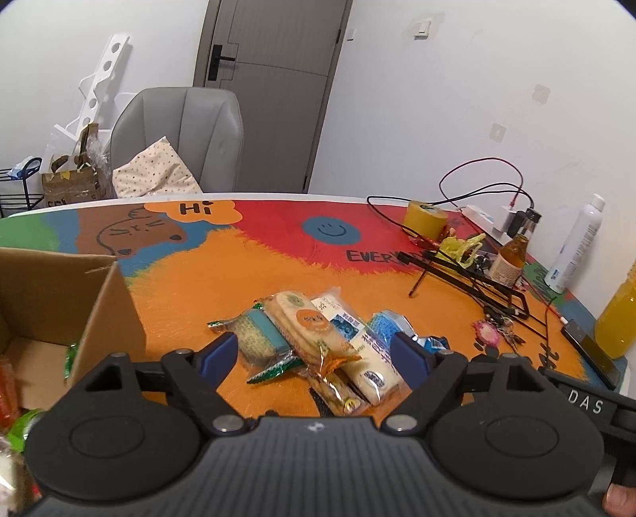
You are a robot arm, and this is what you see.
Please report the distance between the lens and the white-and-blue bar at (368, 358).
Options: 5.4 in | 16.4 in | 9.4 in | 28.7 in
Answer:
9.4 in
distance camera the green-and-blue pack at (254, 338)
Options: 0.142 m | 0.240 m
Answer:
0.240 m
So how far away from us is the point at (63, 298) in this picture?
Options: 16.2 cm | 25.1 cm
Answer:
16.2 cm
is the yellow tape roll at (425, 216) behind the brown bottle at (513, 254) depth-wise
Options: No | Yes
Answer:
Yes
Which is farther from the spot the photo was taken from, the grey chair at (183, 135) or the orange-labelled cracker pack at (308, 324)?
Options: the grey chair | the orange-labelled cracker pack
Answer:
the grey chair
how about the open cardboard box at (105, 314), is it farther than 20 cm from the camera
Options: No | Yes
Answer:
No
